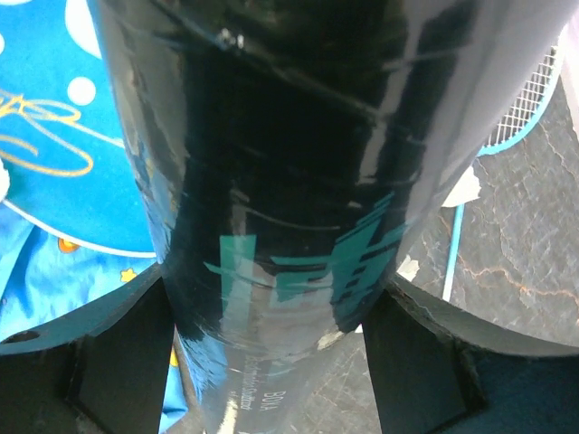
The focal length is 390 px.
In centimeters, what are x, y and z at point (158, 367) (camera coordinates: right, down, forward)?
(-3.8, 4.4, 11.1)

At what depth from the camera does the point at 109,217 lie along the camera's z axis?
0.966ft

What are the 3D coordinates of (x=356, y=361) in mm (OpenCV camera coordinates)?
(67, 144, 392)

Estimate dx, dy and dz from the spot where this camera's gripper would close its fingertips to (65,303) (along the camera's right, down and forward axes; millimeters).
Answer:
(-159, 47, 133)

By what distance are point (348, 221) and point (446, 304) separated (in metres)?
0.046

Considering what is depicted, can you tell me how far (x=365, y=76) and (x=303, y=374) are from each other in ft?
0.319

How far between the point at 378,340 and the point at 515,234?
37.5 cm

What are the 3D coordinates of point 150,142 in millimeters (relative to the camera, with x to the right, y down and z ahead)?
(-23, -12, 63)

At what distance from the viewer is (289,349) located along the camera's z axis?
4.07 inches

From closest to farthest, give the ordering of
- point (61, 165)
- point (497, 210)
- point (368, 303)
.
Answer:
1. point (368, 303)
2. point (61, 165)
3. point (497, 210)

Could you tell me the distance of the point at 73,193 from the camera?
0.937 feet

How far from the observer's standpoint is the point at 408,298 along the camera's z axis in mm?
99

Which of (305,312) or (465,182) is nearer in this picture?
(305,312)

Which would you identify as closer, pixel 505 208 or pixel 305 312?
pixel 305 312

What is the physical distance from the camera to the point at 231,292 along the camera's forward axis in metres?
0.084

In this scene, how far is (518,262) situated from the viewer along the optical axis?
0.430 metres

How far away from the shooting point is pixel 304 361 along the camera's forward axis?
0.112m

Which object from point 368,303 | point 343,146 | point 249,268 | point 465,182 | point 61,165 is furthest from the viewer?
point 465,182

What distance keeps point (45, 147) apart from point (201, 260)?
0.864 ft

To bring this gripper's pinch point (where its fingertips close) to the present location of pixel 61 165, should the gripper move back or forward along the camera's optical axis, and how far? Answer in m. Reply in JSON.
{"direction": "forward", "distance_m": 0.133}

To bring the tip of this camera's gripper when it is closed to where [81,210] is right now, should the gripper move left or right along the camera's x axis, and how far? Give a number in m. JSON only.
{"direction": "left", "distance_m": 0.149}

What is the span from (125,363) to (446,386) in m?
0.067

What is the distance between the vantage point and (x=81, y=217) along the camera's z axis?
28.8 cm

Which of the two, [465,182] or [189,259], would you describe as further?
[465,182]

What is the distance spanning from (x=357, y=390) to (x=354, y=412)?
0.025 m

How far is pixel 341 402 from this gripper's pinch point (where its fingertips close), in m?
0.303

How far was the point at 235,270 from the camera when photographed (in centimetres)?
7.8
